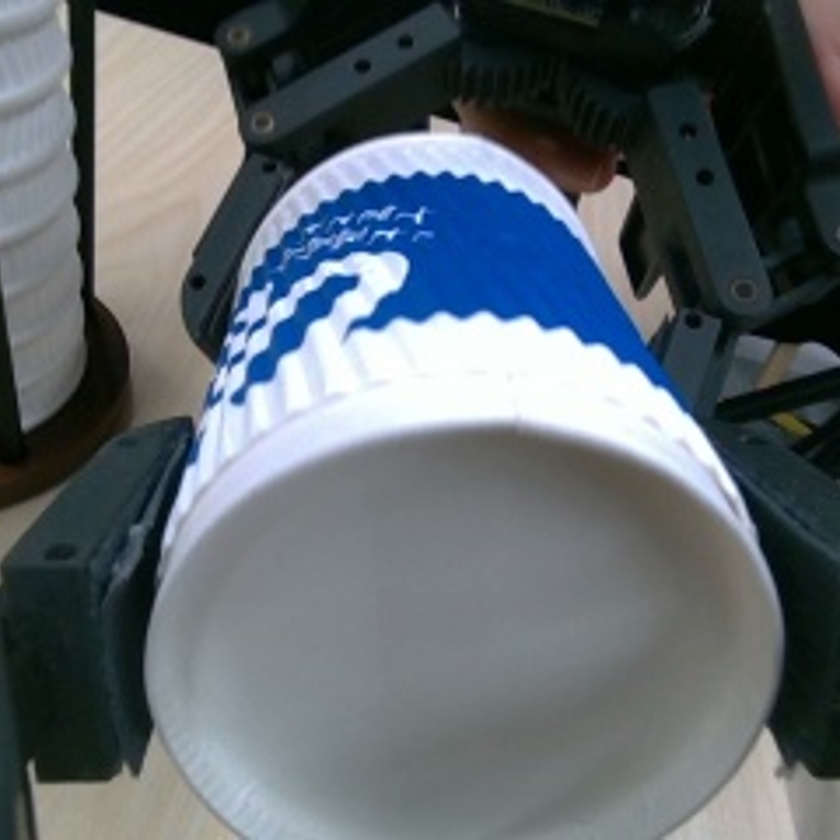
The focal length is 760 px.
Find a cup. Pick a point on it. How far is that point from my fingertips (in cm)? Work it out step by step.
Where the fingertips would meet: pixel (430, 463), depth ≈ 11.2 cm
Cup: pixel (467, 649), depth ≈ 7.1 cm
Ahead = object depth - fingertip depth = 7.1 - 11.2 = -4.1 cm
Right of the fingertips ≈ 0.0 cm
Down from the fingertips ≈ 1.5 cm
Distance = sqrt(ahead^2 + right^2 + down^2) = sqrt((-4.1)^2 + 0.0^2 + 1.5^2) = 4.4 cm
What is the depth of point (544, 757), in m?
0.077
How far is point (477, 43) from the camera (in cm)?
15.7
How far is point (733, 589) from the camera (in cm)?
6.7
